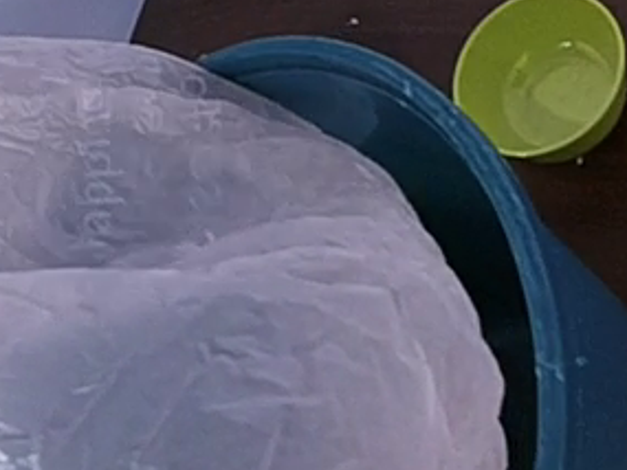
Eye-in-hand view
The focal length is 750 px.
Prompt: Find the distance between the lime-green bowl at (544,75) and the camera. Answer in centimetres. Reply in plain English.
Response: The lime-green bowl at (544,75) sits 46.5 centimetres from the camera.

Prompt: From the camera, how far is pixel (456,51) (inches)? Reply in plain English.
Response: The camera sees pixel (456,51) at a depth of 21.1 inches.

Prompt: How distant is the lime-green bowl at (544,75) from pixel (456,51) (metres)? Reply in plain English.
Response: Taking depth into account, pixel (456,51) and the lime-green bowl at (544,75) are 0.089 metres apart.

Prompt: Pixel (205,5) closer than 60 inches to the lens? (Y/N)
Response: Y.

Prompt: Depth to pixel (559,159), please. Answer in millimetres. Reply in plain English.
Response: In this image, the depth of pixel (559,159) is roughly 438 millimetres.

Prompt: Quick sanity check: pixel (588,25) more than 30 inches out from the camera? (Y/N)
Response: N.

